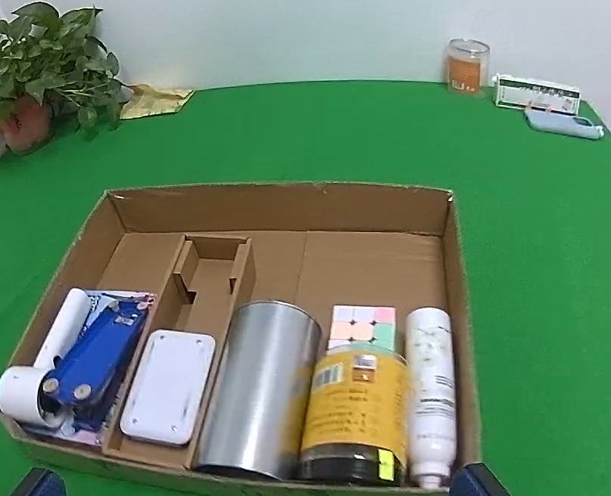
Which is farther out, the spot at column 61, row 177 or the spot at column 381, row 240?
The spot at column 61, row 177 is deeper.
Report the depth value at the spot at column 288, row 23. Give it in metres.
Approximately 0.921 m.
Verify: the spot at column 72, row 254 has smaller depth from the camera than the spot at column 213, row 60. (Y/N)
Y
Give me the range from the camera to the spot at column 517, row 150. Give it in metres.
0.738 m, roughly.
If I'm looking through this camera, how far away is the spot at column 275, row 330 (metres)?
The depth is 0.400 m.
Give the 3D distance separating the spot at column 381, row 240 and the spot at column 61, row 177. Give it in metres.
Looks like 0.654 m.
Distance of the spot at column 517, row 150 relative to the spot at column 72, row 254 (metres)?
That's roughly 0.708 m.
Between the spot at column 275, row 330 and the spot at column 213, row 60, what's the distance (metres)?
0.804 m or so.
